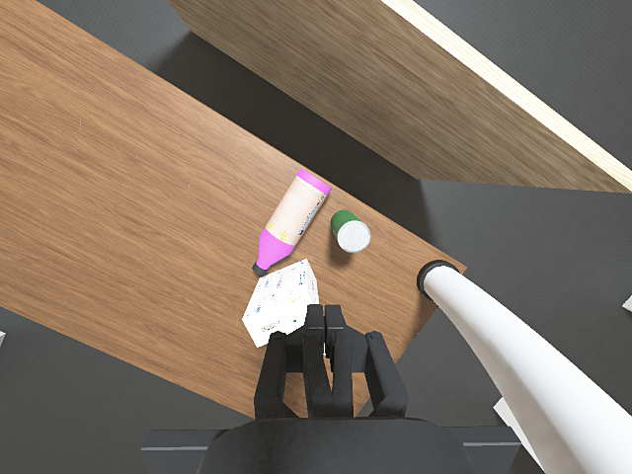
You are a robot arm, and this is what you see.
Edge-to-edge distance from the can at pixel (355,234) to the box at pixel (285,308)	0.081 meters
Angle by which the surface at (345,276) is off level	0°
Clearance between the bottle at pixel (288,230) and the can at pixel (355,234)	0.034 meters
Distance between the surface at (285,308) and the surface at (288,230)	0.143 meters
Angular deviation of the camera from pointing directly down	14°
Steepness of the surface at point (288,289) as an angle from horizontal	90°
